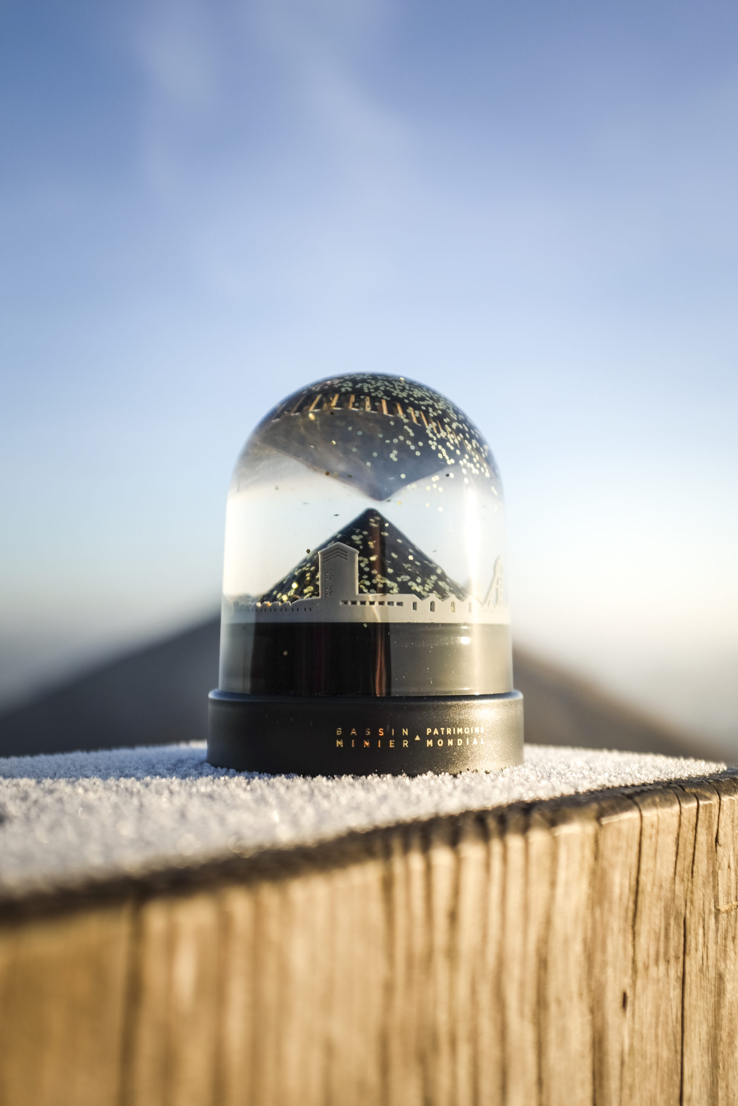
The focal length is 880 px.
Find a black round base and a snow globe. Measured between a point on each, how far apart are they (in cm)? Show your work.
Black round base: pixel (363, 733), depth ≈ 17.2 cm
Snow globe: pixel (364, 589), depth ≈ 18.0 cm
Gap in the image plane ≈ 2.8 cm
Depth gap = 18.0 - 17.2 = 0.8 cm
Straight-line distance = sqrt(gap in the image plane^2 + depth gap^2) = sqrt(2.8^2 + 0.8^2) = 2.9 cm
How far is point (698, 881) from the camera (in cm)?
15.4
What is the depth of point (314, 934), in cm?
10.8
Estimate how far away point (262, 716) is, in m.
0.179
